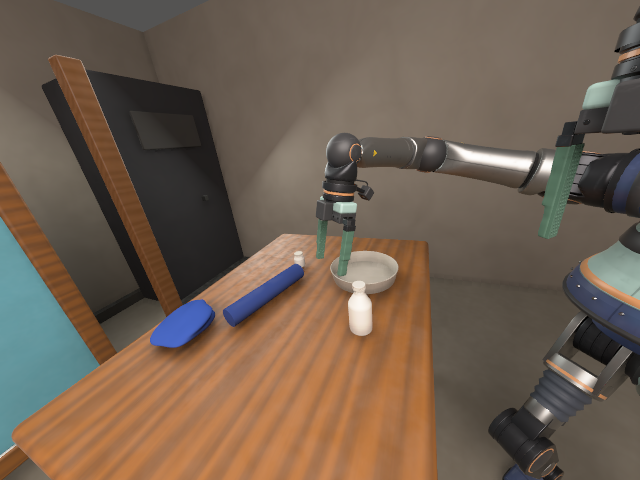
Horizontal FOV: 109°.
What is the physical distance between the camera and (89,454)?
0.411 metres

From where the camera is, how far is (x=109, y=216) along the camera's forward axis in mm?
1969

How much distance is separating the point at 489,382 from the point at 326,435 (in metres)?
1.263

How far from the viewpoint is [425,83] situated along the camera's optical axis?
1.596 meters

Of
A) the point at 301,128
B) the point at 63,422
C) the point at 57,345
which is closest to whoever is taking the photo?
the point at 63,422

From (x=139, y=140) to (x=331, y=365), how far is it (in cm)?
215.1

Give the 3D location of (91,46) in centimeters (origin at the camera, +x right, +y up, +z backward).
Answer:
(-191.6, 162.3, -192.6)

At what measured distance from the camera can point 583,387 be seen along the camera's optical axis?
571 millimetres

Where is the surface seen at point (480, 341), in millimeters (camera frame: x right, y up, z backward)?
(1007, -637, -1441)

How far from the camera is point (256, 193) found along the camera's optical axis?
8.254 feet

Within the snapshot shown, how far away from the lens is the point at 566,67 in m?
1.327

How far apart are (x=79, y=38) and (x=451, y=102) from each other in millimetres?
2945

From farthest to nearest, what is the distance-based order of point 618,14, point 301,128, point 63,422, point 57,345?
point 301,128
point 618,14
point 57,345
point 63,422

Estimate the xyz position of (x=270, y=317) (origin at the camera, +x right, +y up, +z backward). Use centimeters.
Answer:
(-15.0, -23.4, -69.4)

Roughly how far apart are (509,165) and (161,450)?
883mm

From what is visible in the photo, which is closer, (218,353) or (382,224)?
(218,353)

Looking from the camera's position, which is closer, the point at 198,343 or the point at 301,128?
the point at 198,343

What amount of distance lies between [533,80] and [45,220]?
3496 millimetres

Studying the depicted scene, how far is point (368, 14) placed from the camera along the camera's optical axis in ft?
5.141

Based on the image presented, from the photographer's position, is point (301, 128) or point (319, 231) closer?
point (319, 231)

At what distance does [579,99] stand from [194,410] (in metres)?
2.315

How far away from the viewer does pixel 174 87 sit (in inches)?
78.13

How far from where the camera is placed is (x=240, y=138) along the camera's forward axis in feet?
7.618
